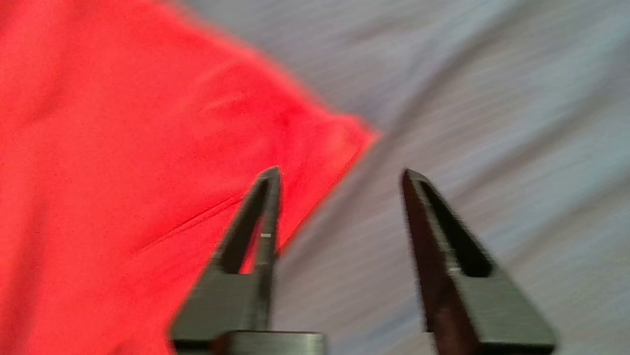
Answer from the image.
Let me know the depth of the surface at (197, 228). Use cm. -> I'd say 20.3 cm.
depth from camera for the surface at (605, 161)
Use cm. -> Roughly 20.9 cm.
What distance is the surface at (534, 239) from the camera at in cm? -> Looks like 20.8 cm.
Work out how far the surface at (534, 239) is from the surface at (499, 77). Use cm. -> It's about 10.9 cm.
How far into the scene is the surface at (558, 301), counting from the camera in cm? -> It's 21.0 cm away.
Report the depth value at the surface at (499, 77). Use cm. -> Depth: 20.5 cm.
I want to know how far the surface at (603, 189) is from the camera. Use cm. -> That's 20.9 cm.
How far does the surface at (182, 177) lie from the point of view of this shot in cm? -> About 20.6 cm.
